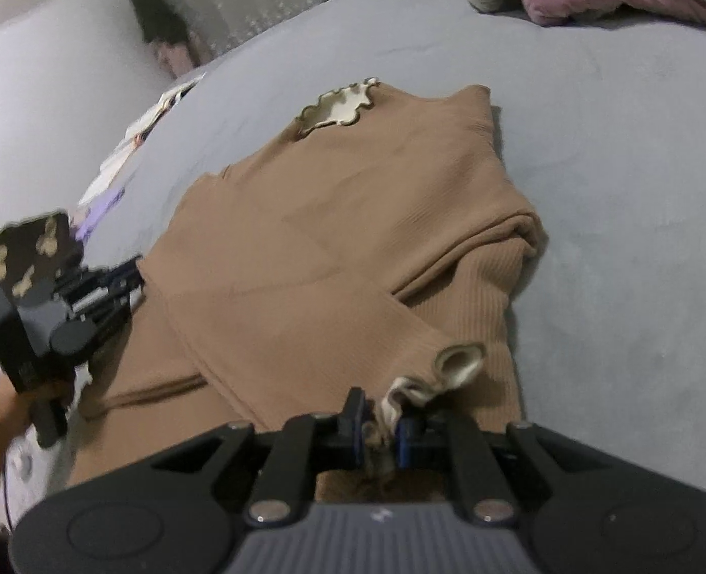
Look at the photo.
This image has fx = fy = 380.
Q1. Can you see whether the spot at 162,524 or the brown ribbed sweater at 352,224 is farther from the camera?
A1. the brown ribbed sweater at 352,224

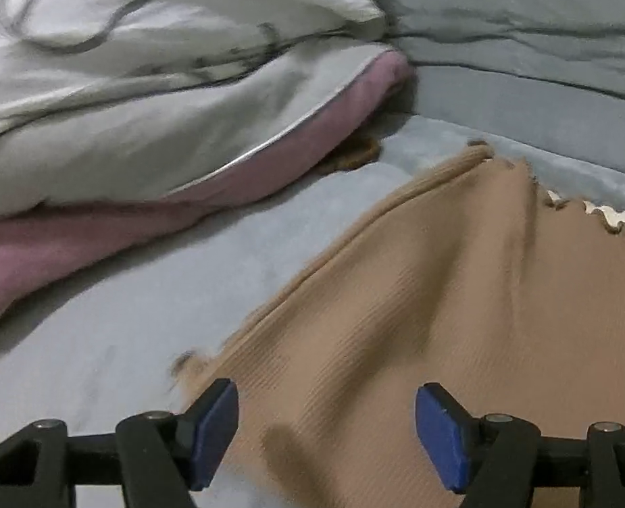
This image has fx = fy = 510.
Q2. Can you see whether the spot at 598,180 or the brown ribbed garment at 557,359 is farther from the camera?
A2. the spot at 598,180

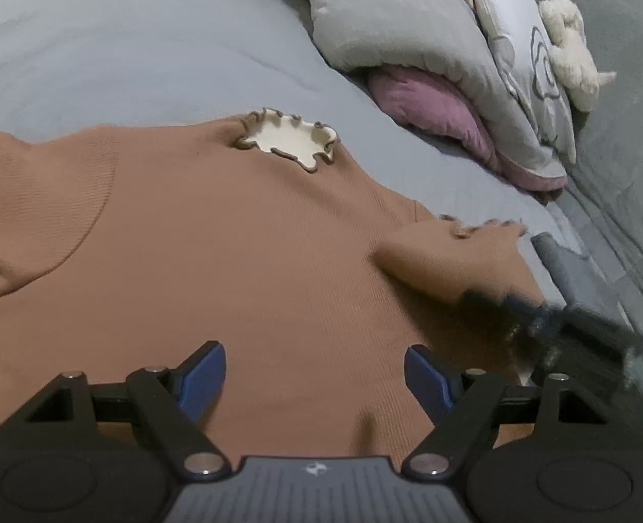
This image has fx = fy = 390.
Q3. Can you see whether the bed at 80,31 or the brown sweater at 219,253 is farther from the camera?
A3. the bed

